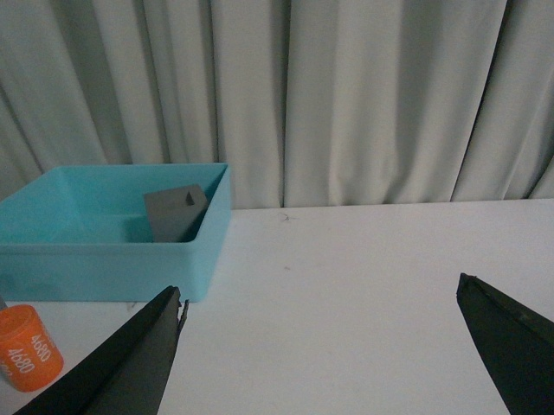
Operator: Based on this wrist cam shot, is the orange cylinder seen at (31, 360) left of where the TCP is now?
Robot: yep
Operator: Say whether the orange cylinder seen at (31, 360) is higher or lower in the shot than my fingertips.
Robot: lower
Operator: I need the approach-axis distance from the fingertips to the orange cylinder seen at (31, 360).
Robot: approx. 14.0 cm
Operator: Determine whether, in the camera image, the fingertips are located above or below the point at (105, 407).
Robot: above
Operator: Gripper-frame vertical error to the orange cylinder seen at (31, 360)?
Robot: 22.6 cm down
